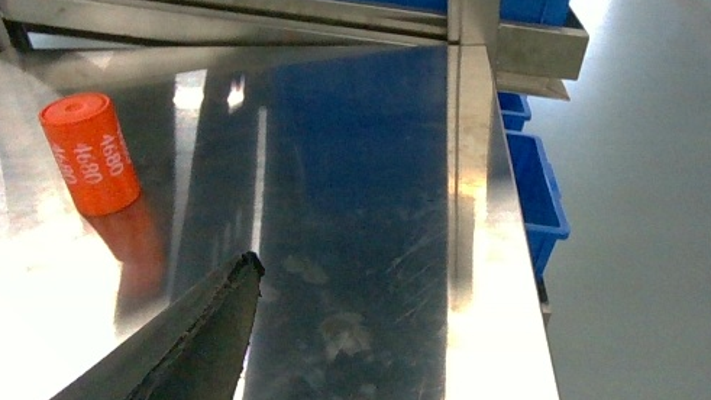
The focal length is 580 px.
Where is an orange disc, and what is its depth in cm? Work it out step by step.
Pixel: (81, 121)
Endpoints: (69, 95), (113, 212)
Size in pixels = √((113 − 69)² + (212 − 95)²) = 125 px
True size ≈ 9.3 cm
Distance from the camera = focal length × true size ÷ size in pixels = 580 × 9.3 ÷ 125 = 43.2 cm
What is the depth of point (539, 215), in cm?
117.3
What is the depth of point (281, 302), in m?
0.374
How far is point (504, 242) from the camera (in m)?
0.426
